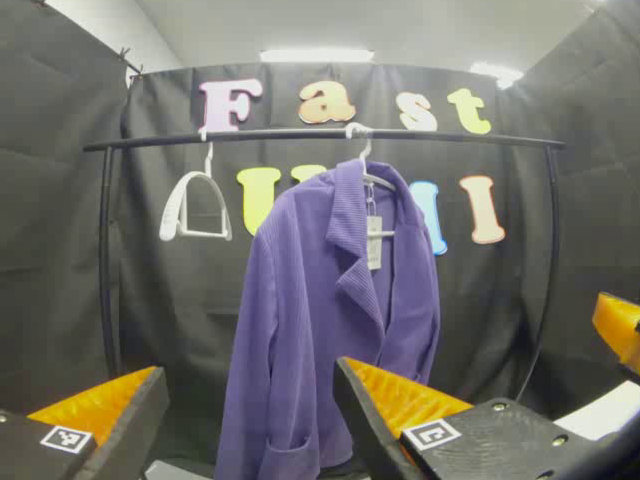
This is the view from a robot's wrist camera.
> Locate a rail with one point.
(301, 132)
> Estimate depth: point (470, 301). A rough figure will do. Use a full sentence.
Point (470, 301) sits 44 inches from the camera.
> Which is at less depth: point (232, 97) or point (116, 142)? Use a full sentence.
For point (232, 97) versus point (116, 142), closer to the camera is point (116, 142).
> Point to the purple jacket, then give the depth in inches.
(325, 322), 17 inches
